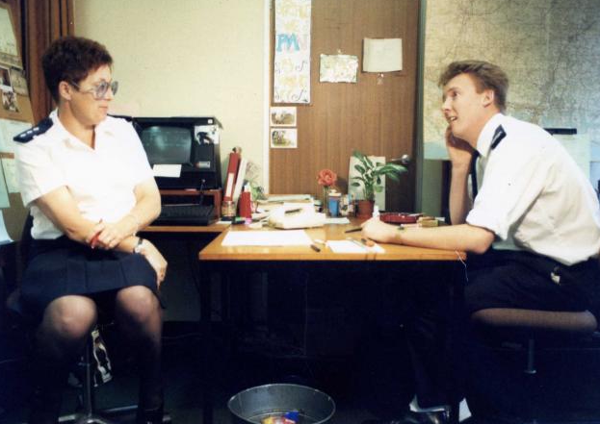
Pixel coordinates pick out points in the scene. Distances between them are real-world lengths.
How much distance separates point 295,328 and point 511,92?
5.77 feet

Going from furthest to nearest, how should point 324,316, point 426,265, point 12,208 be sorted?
point 324,316 → point 12,208 → point 426,265

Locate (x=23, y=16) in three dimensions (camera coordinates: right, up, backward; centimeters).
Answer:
(-137, 97, -246)

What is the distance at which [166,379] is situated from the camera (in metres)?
2.32

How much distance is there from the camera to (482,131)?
1.82 m

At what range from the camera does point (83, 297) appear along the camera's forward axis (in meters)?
1.54

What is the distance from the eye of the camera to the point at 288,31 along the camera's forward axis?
282 cm

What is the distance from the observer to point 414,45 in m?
2.83

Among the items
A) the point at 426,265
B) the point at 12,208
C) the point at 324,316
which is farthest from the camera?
the point at 324,316

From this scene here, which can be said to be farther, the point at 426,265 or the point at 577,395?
the point at 577,395

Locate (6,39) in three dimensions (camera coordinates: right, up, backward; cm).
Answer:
(-133, 78, -224)

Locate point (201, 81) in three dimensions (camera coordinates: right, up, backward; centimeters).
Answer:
(-57, 76, -287)

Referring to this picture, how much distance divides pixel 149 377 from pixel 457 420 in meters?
1.03

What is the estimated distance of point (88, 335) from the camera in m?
1.59

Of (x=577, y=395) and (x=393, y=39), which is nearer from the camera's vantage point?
(x=577, y=395)

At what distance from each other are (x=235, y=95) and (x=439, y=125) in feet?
3.83

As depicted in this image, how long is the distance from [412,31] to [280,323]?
1.83m

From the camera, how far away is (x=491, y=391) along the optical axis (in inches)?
70.7

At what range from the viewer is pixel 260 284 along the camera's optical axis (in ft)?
9.52

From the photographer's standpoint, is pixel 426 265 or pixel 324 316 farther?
pixel 324 316

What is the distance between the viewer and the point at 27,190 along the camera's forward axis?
1588mm

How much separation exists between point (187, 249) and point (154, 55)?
1148mm

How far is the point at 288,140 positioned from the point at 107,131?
4.14 ft
